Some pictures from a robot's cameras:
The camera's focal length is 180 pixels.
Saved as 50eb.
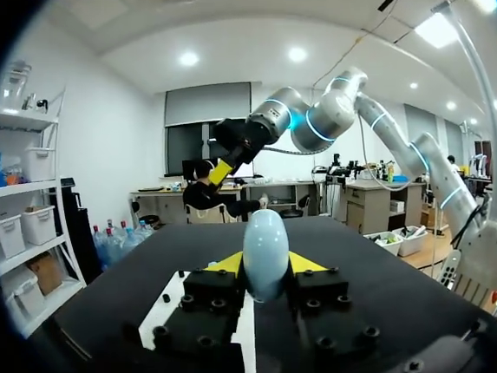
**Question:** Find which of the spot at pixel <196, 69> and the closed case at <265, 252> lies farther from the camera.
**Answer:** the spot at pixel <196, 69>

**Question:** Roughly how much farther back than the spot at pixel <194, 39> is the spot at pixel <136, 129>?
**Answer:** 0.95 m

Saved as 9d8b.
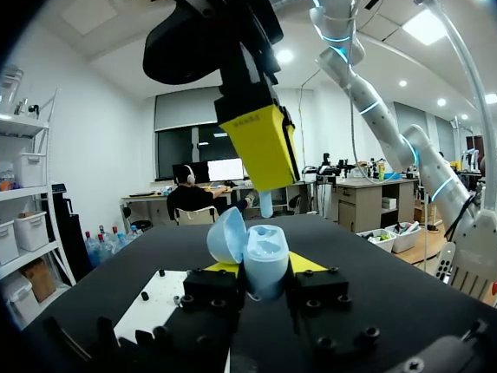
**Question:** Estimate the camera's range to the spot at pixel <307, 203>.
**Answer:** 2.68 m

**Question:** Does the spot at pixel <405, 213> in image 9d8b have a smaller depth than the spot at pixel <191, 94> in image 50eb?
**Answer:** yes

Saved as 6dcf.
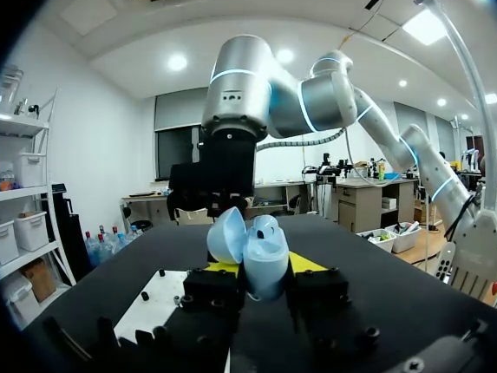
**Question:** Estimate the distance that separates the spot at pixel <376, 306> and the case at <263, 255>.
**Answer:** 0.22 m

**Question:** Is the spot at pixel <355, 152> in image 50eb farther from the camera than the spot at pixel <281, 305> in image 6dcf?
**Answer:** yes

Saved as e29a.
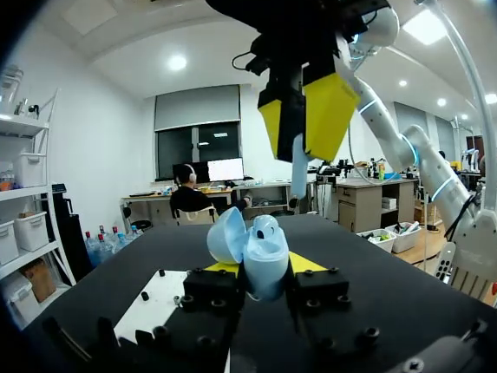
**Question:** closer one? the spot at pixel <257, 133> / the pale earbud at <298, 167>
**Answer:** the pale earbud at <298, 167>

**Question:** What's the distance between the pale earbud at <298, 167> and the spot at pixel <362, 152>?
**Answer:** 3.44 m

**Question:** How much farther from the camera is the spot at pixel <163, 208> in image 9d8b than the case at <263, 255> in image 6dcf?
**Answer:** 2.70 m

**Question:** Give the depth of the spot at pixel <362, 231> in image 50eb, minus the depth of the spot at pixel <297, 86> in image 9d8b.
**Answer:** -1.33 m

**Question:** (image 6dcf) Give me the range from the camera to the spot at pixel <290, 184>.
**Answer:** 2.45 m

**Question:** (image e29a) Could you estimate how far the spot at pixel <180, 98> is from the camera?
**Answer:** 2.91 m

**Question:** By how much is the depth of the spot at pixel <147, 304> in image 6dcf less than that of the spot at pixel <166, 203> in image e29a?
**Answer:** 2.59 m

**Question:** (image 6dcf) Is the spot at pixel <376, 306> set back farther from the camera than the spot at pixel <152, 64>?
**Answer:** no

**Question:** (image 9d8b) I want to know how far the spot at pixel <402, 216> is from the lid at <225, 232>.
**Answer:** 2.36 m

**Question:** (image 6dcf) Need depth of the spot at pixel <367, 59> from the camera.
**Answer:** 1.66 m

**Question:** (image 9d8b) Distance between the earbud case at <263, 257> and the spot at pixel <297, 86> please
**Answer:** 3.46 m

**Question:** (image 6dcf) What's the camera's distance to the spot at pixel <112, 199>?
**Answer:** 2.02 m

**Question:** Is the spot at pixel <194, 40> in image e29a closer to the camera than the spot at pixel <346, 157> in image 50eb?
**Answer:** yes

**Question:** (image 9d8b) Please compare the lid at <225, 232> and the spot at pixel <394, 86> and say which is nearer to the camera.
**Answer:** the lid at <225, 232>

